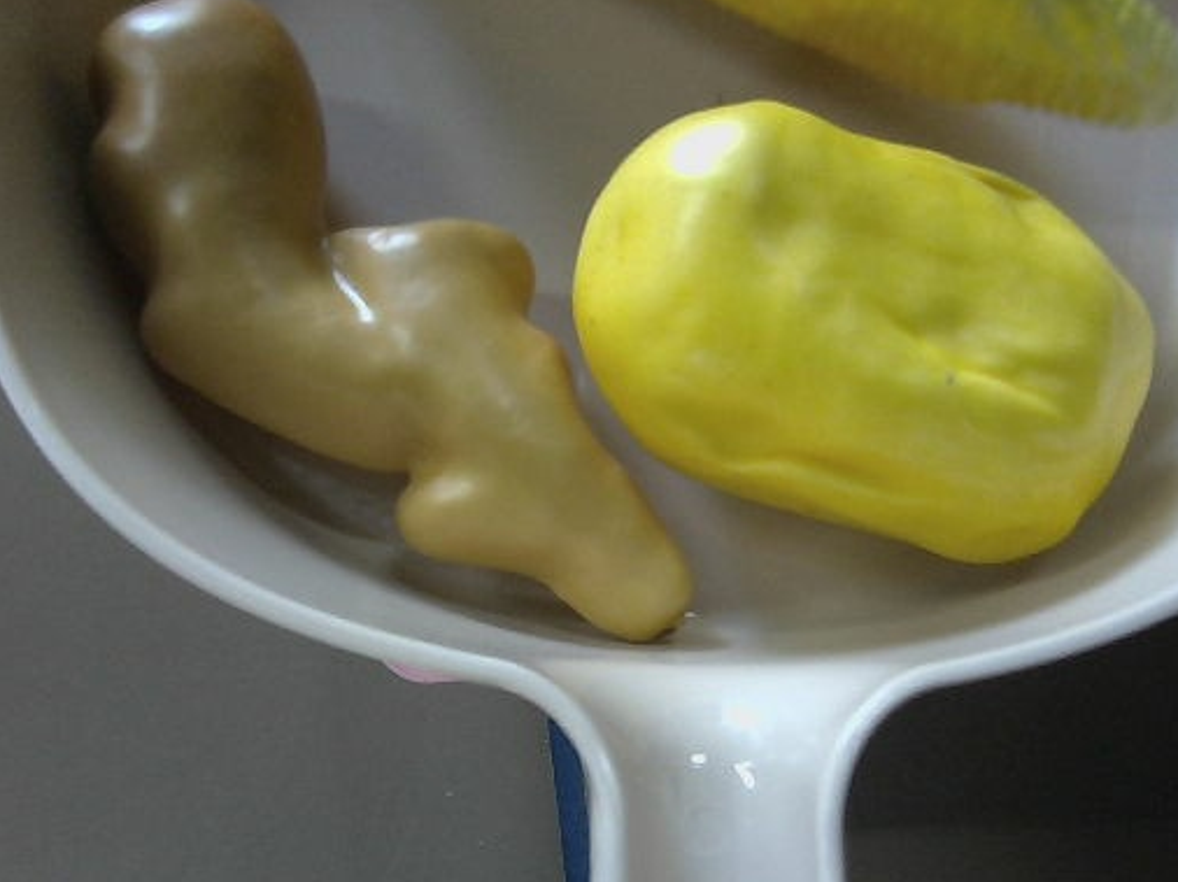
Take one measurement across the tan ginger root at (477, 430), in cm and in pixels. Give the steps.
Real size ≈ 12.4 cm
Opposite edges: (103, 87), (681, 616)
Size in pixels = √((681 − 103)² + (616 − 87)²) = 784 px
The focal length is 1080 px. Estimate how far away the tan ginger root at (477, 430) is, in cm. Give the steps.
Depth = focal length × real size ÷ size in pixels = 1080 × 12.4 ÷ 784 = 17.1 cm
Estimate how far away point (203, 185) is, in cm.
16.5
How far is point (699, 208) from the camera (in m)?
0.151
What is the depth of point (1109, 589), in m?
0.161
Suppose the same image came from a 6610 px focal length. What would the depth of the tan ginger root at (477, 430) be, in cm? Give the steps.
Depth = focal length × real size ÷ size in pixels = 6610 × 12.4 ÷ 784 = 104.5 cm
